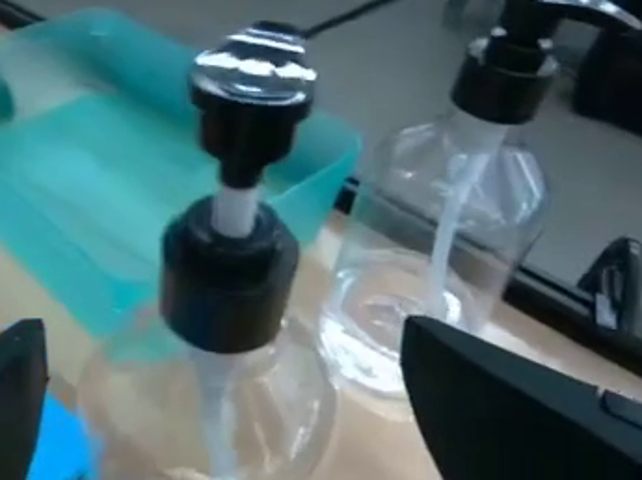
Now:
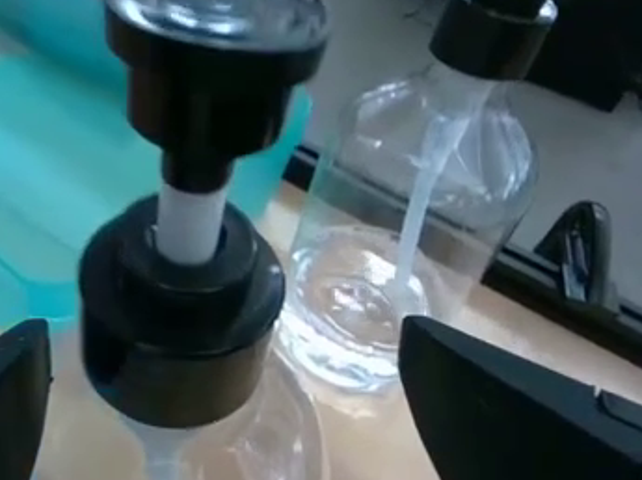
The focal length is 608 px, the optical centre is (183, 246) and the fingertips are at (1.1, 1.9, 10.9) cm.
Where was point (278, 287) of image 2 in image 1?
[292, 259]
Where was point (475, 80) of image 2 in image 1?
[489, 124]
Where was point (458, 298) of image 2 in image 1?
[482, 314]
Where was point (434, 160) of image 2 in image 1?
[458, 190]
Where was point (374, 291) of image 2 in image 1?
[412, 307]
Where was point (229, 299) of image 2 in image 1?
[260, 263]
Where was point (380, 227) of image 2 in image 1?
[417, 251]
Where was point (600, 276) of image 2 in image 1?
[631, 305]
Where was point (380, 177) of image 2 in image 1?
[413, 204]
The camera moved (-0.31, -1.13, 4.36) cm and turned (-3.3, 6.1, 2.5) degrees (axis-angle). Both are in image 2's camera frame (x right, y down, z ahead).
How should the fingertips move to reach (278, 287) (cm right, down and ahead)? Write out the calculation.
In image 1: (292, 259)
Lens distortion: small
With the camera's turn undone = (292, 259) rotated by (3.3, -6.1, -2.5) degrees = (226, 221)
Disparity in y = 221 - 287 = -66 px
Pixels from centre = 221 - 246 = -25 px
Depth = (focal length * move down - pixels from centre * move ahead) / disparity = (608 * (-1.13) - (-25) * 4.36) / (-66) = (-687.04 - (-109)) / (-66) = -578.04 / (-66) = 8.8 cm
Right of the camera = (x - centre x) * depth / focal length = (278 - 183) * 8.8 / 608 = 1.4 cm
Down from the camera = (y - centre y) * depth / focal length = (287 - 246) * 8.8 / 608 = 0.6 cm
Offset = (right, down, depth) - fingertips = (1.4, 0.6, 8.8) - (1.1, 1.9, 10.9) = (0.3, -1.3, -2.1) cm
Is that point where the fingertips would close? no
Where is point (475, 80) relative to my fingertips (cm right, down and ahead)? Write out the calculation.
In image 1: (489, 124)
Lens distortion: small
With the camera's turn undone = (489, 124) rotated by (3.3, -6.1, -2.5) degrees = (409, 82)
Disparity in x = 409 - 475 = -66 px
Pixels from centre = 409 - 183 = 226 px
Depth = (focal length * move right - pixels from centre * move ahead) / disparity = (608 * (-0.31) - 226 * 4.36) / (-66) = (-188.48 - 985.36) / (-66) = -1173.84 / (-66) = 17.8 cm
Right of the camera = (x - centre x) * depth / focal length = (475 - 183) * 17.8 / 608 = 8.5 cm
Down from the camera = (y - centre y) * depth / focal length = (80 - 246) * 17.8 / 608 = -4.9 cm
Offset = (right, down, depth) - fingertips = (8.5, -4.9, 17.8) - (1.1, 1.9, 10.9) = (7.4, -6.8, 6.9) cm
Is that point where the fingertips would close? no
